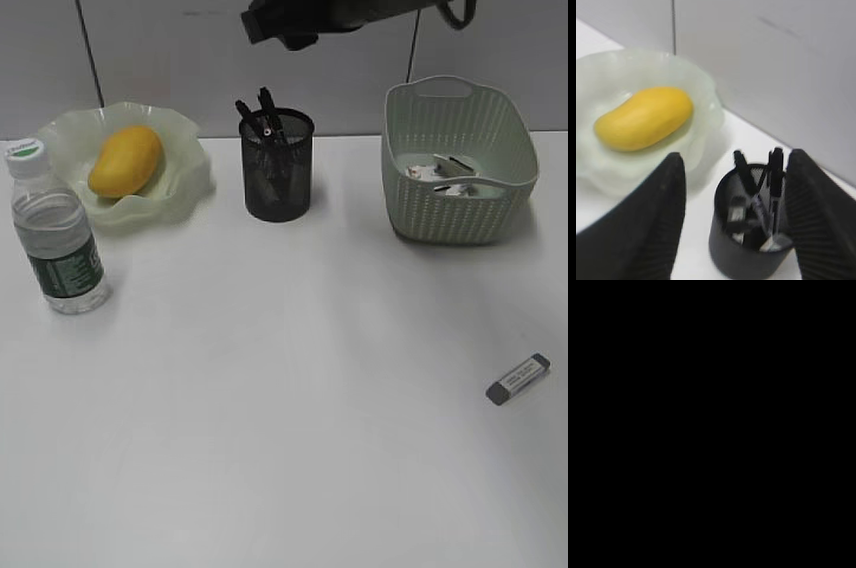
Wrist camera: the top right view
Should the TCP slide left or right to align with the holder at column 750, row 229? Pretty sure it's right.
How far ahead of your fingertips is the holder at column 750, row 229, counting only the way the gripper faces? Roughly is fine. Close to 9 centimeters.
